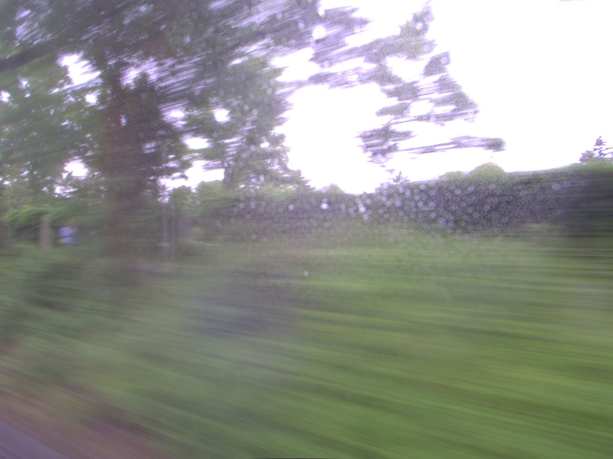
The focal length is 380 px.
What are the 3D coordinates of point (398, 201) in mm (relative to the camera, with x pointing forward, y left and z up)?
(10149, -2458, 717)

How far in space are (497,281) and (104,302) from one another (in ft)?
12.6

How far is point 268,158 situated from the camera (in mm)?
17290

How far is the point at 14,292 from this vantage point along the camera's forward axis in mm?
4799

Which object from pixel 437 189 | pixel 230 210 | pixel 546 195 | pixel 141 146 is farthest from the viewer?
pixel 230 210

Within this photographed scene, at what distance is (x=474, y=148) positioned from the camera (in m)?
13.0

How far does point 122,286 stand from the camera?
4.72 m

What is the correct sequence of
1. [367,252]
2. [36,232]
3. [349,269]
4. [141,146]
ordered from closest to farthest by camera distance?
[349,269] < [367,252] < [141,146] < [36,232]

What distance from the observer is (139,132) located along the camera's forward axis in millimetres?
4090

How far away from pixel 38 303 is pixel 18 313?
686mm

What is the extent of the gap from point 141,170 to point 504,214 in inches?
316

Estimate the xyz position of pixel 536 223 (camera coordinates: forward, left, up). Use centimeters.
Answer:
(888, -530, 12)

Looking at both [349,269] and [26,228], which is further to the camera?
[26,228]

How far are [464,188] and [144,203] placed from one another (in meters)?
7.38

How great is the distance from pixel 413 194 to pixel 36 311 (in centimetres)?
845

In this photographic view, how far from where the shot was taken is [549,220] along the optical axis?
848 cm

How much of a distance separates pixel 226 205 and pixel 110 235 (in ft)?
27.5

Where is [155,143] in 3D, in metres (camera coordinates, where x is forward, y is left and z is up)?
(5.09, 2.07, 1.13)

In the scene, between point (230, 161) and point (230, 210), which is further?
point (230, 161)

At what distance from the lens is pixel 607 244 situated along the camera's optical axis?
8004 mm

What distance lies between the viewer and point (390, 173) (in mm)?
13398

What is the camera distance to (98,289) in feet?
16.0

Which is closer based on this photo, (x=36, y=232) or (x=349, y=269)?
(x=349, y=269)
